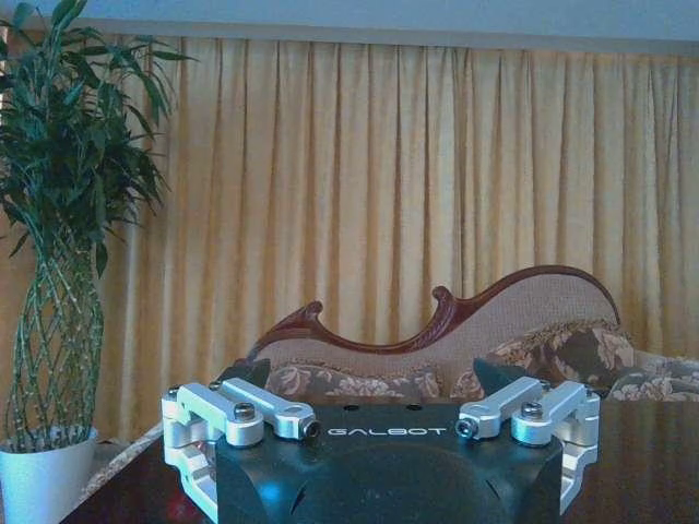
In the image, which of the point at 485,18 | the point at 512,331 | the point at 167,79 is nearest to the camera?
the point at 512,331

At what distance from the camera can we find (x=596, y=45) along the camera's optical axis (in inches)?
94.58

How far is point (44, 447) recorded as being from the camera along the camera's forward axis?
1691 mm

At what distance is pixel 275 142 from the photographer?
2434mm

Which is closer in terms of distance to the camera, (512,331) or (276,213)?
(512,331)

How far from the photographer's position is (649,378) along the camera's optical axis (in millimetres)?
1287

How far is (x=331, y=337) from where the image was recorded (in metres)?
1.881

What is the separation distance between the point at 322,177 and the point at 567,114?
1487mm

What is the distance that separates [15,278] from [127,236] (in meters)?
0.649

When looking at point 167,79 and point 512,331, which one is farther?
point 167,79

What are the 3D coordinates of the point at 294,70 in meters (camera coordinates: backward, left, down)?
(-2.447, 0.324, -1.127)

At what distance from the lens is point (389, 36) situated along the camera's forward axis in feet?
7.783

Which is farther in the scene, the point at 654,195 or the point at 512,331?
the point at 654,195

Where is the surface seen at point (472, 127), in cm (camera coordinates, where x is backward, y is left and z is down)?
(-247.1, -69.8, -80.9)

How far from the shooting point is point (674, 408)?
0.670 metres

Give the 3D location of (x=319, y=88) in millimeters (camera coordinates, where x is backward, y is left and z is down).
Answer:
(-2448, 181, -1020)

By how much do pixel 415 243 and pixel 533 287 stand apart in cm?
71.6

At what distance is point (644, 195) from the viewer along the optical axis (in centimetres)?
248.4

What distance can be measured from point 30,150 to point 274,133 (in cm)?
118.4

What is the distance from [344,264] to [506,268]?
0.932 meters

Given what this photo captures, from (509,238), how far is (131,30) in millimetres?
2424

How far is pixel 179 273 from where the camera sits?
2391 millimetres

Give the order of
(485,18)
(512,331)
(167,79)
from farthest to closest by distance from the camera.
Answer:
(167,79) > (485,18) > (512,331)
